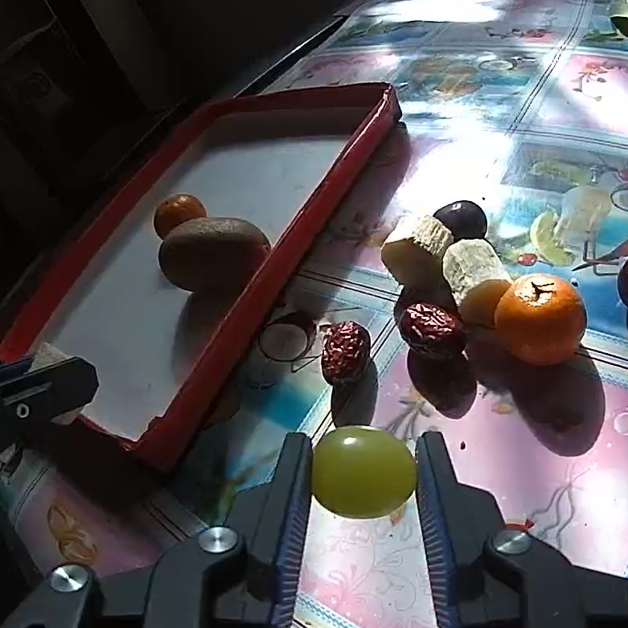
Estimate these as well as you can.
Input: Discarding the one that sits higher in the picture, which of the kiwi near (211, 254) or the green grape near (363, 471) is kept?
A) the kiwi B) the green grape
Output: B) the green grape
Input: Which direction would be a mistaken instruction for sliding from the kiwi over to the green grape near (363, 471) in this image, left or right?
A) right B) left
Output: B) left
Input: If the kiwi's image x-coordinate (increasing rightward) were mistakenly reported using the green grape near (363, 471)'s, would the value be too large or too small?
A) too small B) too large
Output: B) too large
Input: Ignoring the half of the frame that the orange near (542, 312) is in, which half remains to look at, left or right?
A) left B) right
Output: A) left
